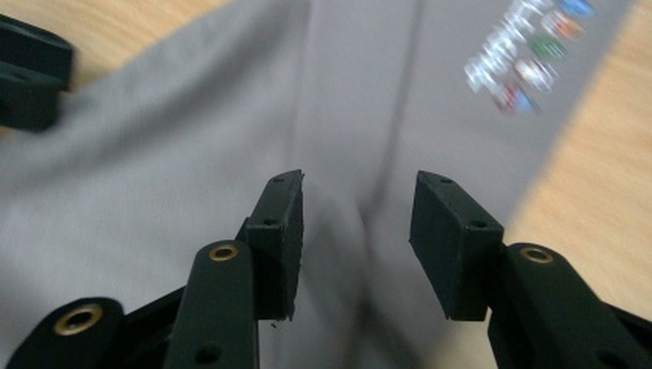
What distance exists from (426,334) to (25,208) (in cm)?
15.3

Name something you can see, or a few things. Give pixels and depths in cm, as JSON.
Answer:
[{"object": "grey garment", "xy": [191, 154], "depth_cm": 14.7}]

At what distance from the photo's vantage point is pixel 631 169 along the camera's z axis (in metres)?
0.145

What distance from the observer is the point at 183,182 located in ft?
0.445

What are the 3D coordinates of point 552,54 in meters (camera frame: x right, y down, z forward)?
(0.126, -0.072, 0.182)

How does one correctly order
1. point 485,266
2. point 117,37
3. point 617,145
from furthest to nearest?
point 117,37
point 617,145
point 485,266

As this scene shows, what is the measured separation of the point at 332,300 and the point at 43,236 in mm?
107

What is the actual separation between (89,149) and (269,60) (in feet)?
0.310

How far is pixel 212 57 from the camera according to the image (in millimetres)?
175

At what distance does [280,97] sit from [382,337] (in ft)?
0.387

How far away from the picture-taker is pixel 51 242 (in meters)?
0.118

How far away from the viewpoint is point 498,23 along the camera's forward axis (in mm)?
196

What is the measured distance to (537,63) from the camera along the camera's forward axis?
0.587 feet

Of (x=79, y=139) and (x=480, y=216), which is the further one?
(x=79, y=139)

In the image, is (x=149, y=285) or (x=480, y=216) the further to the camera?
(x=149, y=285)

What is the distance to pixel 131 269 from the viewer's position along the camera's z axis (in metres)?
0.111

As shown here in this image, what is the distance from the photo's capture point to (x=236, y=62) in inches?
6.89

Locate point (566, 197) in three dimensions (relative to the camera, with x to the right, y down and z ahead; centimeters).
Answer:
(10.1, 0.5, 13.9)
